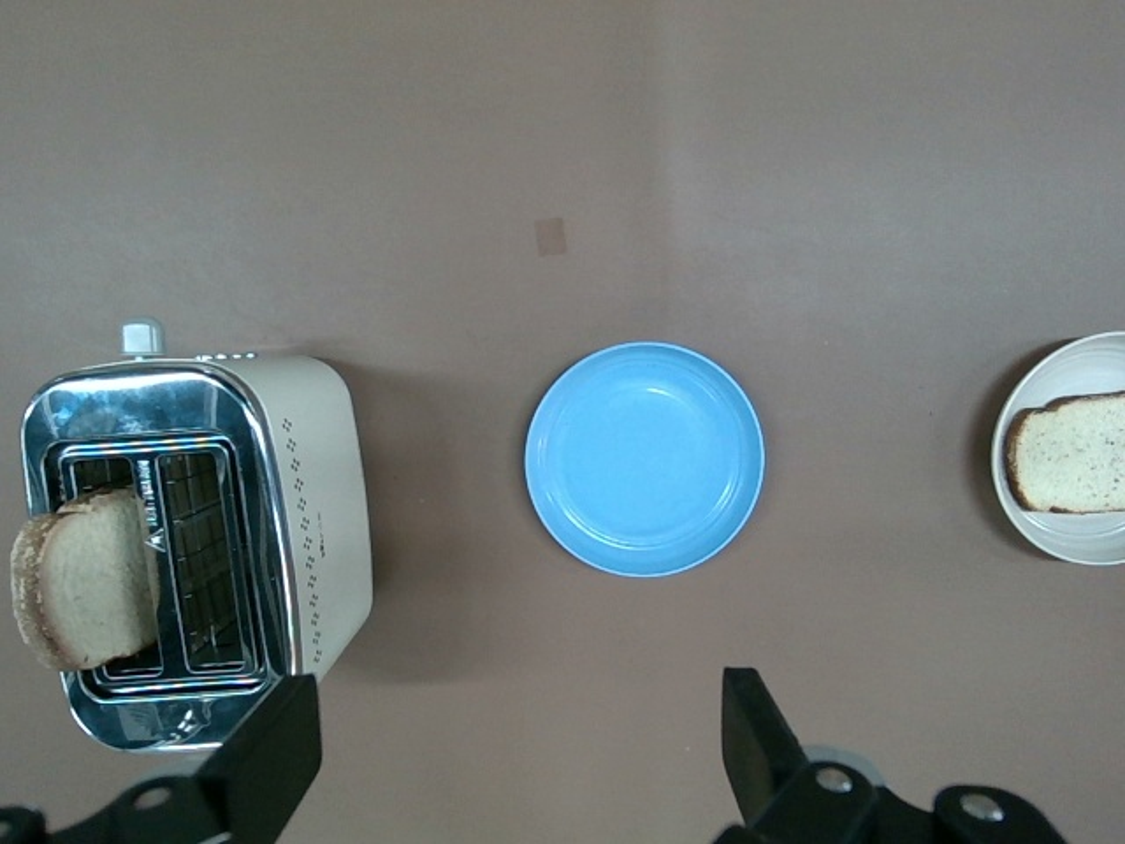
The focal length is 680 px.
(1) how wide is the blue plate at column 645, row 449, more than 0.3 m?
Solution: No
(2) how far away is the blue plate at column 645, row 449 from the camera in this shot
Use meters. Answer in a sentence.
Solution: From where the picture was taken, the blue plate at column 645, row 449 is about 0.582 m away.
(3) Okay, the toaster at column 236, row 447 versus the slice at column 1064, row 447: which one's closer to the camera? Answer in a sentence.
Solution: The nearer to the camera, of the toaster at column 236, row 447 and the slice at column 1064, row 447, is the toaster.
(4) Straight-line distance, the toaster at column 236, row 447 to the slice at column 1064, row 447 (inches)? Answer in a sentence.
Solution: distance from the toaster at column 236, row 447 to the slice at column 1064, row 447 is roughly 25.1 in
